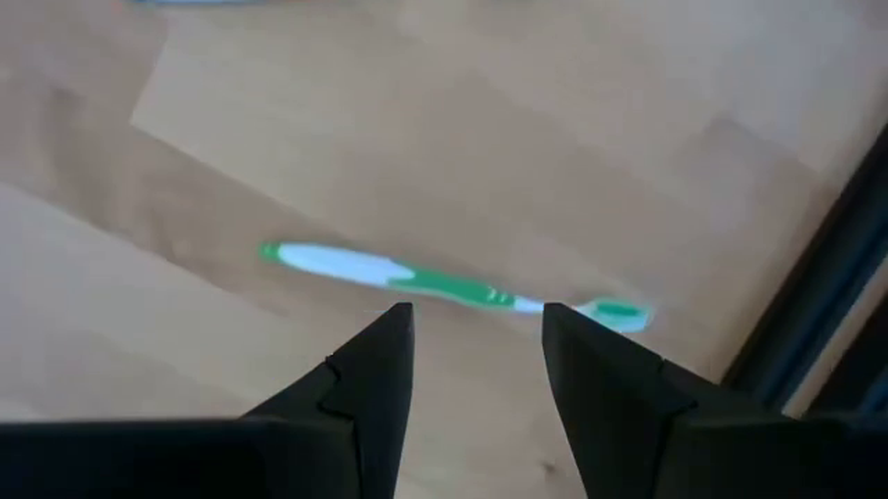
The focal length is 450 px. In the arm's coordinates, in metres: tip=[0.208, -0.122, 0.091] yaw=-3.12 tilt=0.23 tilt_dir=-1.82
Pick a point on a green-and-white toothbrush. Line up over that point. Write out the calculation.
Green-and-white toothbrush: pixel (446, 283)
Going straight down, the gripper lands at: (450, 253)
Error right in the image ~ -0.002 m
Error up in the image ~ -0.014 m
Image right, in the arm's axes = (cos(yaw), sin(yaw)) = (cos(-3.12), sin(-3.12)) = (-1.000, -0.022)
Image up, in the arm's axes = (-sin(yaw), cos(yaw)) = (0.022, -1.000)
Move = error right * image right + error up * image up = -0.002 * (-1.000, -0.022) + (-0.014) * (0.022, -1.000) = (0.002, 0.014) m
Target = tip + move = (0.208, -0.122) + (0.002, 0.014) = (0.210, -0.108) m
Length of the move = sqrt(0.002**2 + 0.014**2) = 0.014 m
Lined up to begin with (within 0.02 m)? 0.014 < 0.02, so yes
